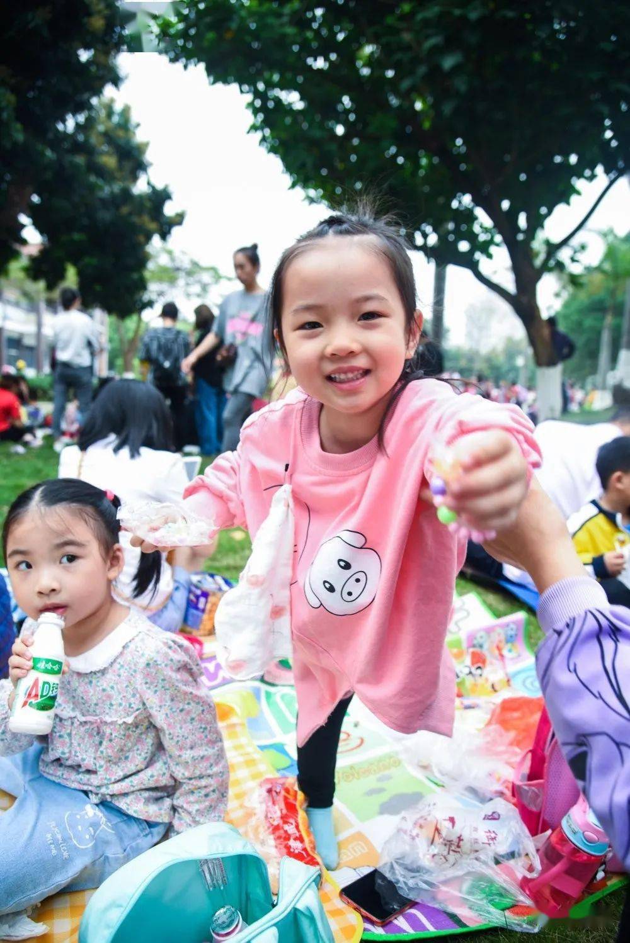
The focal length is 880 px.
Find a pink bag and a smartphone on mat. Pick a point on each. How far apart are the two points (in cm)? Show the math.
Pink bag: pixel (544, 782), depth ≈ 138.6 cm
Smartphone on mat: pixel (375, 897), depth ≈ 135.1 cm
Offset across the image ≈ 31.3 cm
Depth offset = 138.6 - 135.1 = 3.5 cm
Total distance = sqrt(offset across the image^2 + depth offset^2) = sqrt(31.3^2 + 3.5^2) = 31.5 cm
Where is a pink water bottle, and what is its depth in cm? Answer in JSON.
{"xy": [567, 861], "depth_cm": 126.5}
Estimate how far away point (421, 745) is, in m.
1.704
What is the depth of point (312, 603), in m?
1.218
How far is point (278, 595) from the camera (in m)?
1.270
